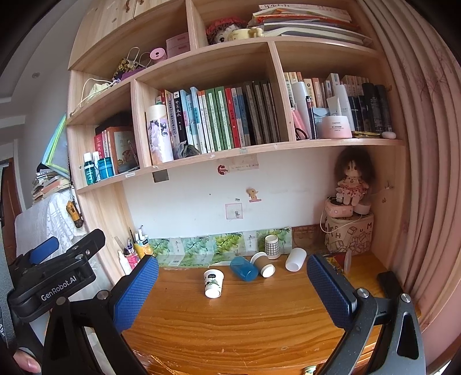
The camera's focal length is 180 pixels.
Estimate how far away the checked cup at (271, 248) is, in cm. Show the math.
Actual span ≈ 10.4 cm
Endpoints: (270, 234), (273, 259)
Span in pixels = √((273 - 270)² + (259 - 234)²) = 25 px
Distance from the camera = focal length × actual span / span in pixels = 180 × 10.4 / 25 = 74.9 cm
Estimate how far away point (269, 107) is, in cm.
47.7
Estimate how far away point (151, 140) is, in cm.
43.4
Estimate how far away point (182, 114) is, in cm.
50.5
